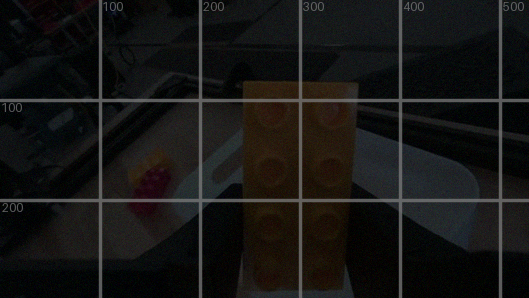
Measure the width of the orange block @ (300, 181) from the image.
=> The orange block @ (300, 181) is approximately 3.1 cm in width.
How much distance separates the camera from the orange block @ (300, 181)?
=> The distance between the lens and the orange block @ (300, 181) is 8.9 cm.
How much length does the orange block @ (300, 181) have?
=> The maximum extent of the orange block @ (300, 181) is roughly 6.2 cm.
